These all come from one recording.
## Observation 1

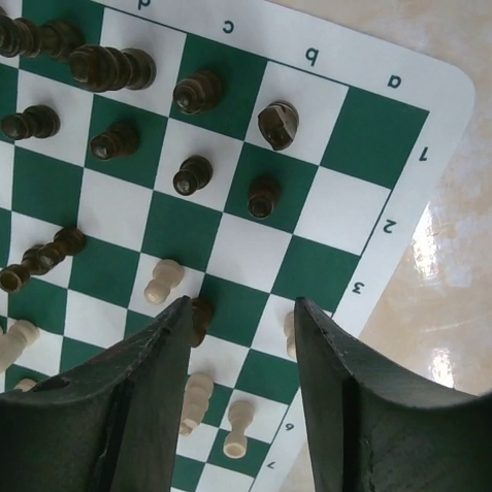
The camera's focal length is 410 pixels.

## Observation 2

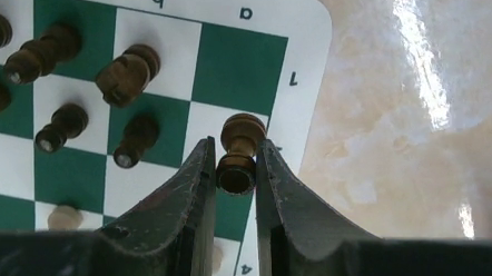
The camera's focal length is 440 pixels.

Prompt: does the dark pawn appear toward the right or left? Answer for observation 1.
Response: left

